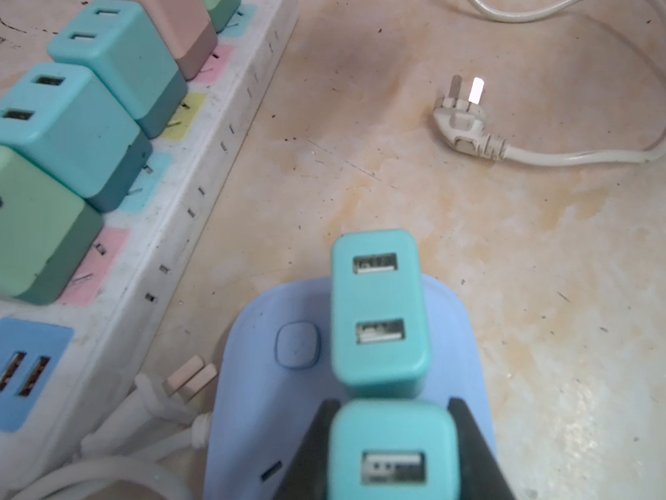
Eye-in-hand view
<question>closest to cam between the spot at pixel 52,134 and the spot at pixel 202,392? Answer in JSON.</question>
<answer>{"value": "spot at pixel 52,134"}</answer>
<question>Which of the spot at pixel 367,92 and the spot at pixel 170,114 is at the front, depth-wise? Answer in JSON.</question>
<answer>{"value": "spot at pixel 170,114"}</answer>
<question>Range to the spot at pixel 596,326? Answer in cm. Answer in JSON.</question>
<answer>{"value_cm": 14.9}</answer>
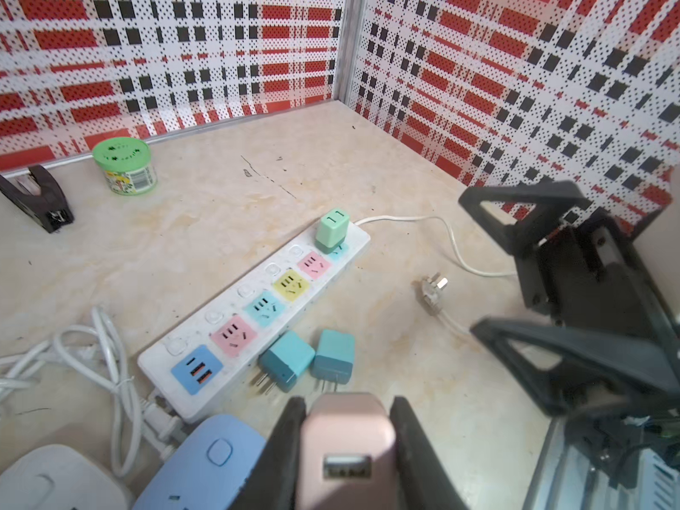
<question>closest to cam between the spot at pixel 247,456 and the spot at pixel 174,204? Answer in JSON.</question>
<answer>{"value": "spot at pixel 247,456"}</answer>
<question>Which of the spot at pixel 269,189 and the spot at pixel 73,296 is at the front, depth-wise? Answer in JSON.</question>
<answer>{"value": "spot at pixel 73,296"}</answer>
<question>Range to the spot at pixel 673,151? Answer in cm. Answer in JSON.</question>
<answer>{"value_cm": 43.9}</answer>
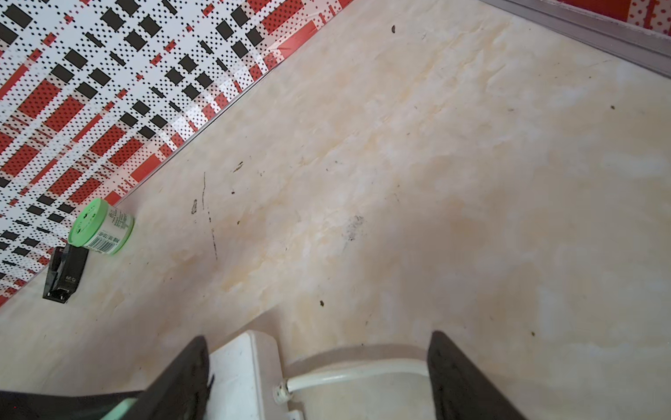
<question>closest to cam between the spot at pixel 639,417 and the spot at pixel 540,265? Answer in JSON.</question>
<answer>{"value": "spot at pixel 639,417"}</answer>
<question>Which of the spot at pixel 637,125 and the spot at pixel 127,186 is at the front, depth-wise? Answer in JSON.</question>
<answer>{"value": "spot at pixel 637,125"}</answer>
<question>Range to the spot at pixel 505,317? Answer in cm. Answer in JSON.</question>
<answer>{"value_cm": 16.7}</answer>
